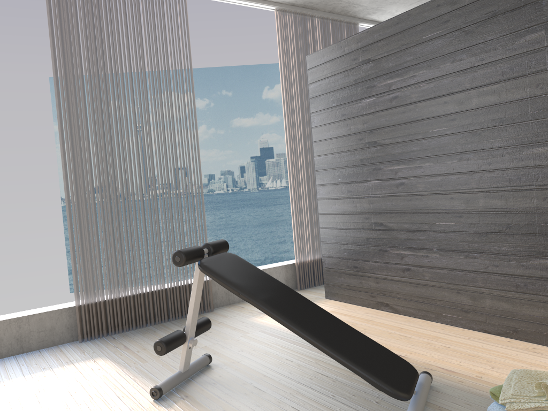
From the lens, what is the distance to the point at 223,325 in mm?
3641

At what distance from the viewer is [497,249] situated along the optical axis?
2853mm

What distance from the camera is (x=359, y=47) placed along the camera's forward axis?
363 centimetres

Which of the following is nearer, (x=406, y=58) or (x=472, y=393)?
(x=472, y=393)

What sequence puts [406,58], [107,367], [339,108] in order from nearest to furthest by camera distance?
[107,367] < [406,58] < [339,108]

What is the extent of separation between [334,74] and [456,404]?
2667 millimetres

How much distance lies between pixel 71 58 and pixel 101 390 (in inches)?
93.0

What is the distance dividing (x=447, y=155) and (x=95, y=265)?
2627 millimetres

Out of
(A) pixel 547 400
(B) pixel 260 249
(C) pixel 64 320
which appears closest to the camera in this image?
(A) pixel 547 400

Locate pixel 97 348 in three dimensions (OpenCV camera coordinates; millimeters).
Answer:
(-1234, 999, 3311)

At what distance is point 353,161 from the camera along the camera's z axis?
378 centimetres

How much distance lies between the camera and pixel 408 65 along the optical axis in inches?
129

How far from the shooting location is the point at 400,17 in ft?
10.8

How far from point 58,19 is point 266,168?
98.3 feet

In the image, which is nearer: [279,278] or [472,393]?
[472,393]

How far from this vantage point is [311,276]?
4729 mm

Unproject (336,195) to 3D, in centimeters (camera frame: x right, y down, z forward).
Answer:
(53, -9, 398)

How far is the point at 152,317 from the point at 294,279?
4.88 feet

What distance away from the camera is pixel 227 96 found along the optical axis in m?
33.0

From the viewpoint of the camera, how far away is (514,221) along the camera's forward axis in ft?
9.03

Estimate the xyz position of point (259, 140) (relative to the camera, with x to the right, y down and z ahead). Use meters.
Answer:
(-1.03, -4.56, 33.27)

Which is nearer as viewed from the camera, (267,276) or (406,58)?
(267,276)

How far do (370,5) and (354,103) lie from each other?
163 cm
